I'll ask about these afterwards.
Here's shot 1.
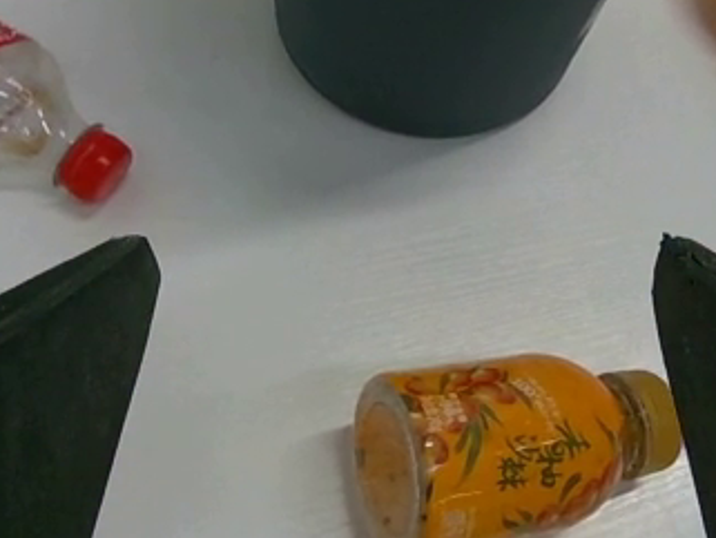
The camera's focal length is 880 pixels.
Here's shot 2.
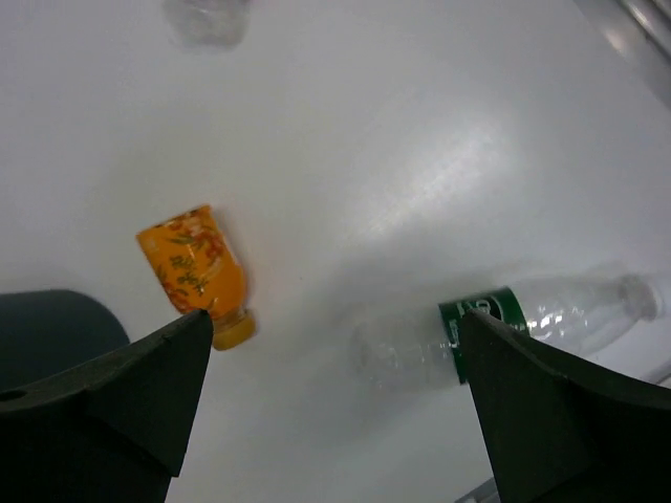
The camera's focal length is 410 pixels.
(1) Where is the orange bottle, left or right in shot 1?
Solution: Right.
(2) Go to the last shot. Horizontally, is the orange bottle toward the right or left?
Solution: Left.
